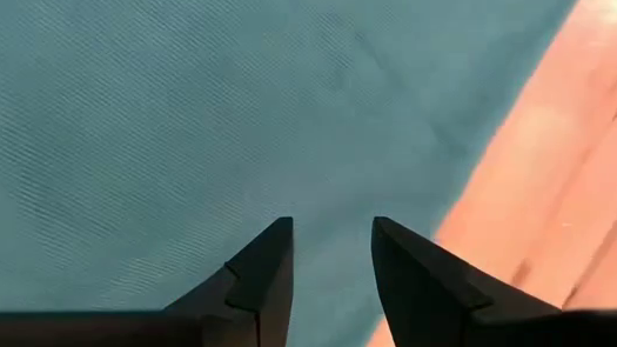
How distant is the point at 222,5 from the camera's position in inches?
4.81

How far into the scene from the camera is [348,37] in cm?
14.1

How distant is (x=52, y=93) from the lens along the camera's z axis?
0.109 meters

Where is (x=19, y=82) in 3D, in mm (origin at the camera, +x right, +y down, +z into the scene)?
(-82, -26, 105)

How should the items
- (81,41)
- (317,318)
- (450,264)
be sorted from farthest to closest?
(317,318)
(81,41)
(450,264)

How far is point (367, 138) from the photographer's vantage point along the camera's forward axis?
0.502ft

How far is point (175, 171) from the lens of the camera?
0.126 metres

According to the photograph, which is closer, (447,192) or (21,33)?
(21,33)

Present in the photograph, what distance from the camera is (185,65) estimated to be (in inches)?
4.78

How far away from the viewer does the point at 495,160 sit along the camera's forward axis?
18.1cm

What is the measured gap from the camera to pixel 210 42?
12.3 cm

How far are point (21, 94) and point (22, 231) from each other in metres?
0.041

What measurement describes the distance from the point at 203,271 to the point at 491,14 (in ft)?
0.525

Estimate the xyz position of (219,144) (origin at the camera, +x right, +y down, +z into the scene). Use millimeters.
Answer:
(-31, -10, 130)

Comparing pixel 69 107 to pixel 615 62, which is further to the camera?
pixel 615 62

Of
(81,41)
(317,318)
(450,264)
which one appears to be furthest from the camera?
(317,318)

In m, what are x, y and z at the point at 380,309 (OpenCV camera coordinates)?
(0.033, 0.062, 0.174)

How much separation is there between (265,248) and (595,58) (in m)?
0.205

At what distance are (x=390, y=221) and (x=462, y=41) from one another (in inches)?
3.96

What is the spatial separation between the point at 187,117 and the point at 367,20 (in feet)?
0.247

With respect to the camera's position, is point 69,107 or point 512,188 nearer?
point 69,107

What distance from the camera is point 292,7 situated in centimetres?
13.1

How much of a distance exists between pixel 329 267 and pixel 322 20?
0.317 ft
